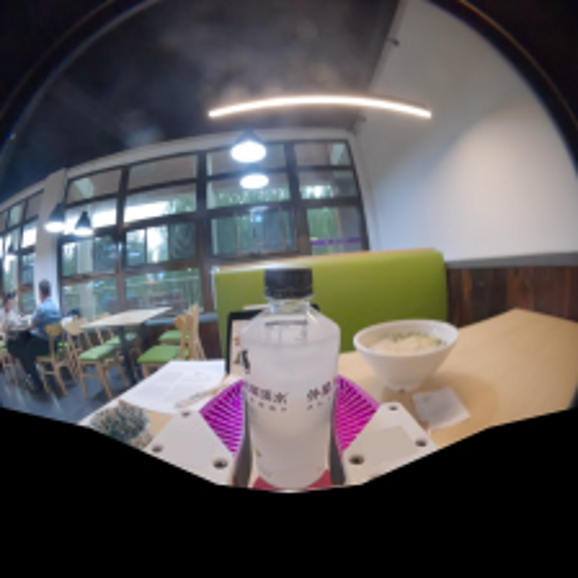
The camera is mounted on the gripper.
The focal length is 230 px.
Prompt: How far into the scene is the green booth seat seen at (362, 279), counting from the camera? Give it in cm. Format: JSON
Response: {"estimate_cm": 123.6}

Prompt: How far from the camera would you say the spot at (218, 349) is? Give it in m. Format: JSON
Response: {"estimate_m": 2.716}

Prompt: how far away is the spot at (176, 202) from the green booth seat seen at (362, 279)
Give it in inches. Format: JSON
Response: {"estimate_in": 104.5}

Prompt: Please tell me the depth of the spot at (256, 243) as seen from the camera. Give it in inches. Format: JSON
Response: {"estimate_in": 111.0}

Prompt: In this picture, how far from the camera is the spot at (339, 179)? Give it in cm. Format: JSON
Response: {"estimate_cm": 279.0}

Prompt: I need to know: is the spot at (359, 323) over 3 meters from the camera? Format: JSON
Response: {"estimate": false}

